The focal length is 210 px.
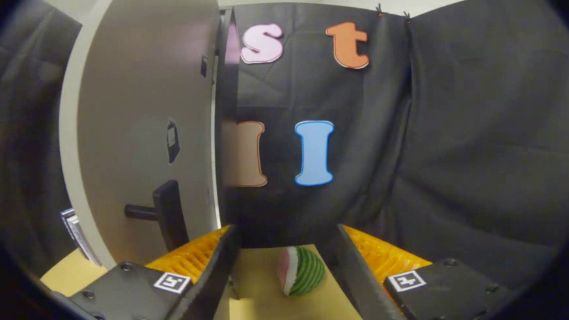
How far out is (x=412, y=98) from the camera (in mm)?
750

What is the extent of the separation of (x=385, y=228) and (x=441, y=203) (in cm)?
38.5

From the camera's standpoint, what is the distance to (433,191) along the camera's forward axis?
666mm

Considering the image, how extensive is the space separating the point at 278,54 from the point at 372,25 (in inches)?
18.13

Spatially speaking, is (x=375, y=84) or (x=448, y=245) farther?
(x=375, y=84)

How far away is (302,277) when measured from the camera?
2.044ft

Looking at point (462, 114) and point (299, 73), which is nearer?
point (462, 114)

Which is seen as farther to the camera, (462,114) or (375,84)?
(375,84)

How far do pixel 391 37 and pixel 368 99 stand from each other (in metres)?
0.360

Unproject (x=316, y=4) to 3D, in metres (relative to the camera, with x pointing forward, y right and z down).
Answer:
(0.711, 0.139, -0.808)

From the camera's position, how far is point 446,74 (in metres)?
0.559

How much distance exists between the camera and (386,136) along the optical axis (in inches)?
31.97

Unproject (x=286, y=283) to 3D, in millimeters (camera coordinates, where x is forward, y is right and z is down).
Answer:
(606, 3, 478)

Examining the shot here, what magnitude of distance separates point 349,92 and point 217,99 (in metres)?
0.609

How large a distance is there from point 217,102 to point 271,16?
2.310 feet

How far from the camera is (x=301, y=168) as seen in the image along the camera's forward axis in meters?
0.896

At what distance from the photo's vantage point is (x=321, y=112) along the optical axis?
0.831m

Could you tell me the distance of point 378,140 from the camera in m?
0.811

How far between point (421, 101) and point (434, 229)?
59.7cm

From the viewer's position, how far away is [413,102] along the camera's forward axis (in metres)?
0.753

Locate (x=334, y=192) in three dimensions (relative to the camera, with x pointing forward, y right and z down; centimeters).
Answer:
(91.6, 21.8, 16.5)
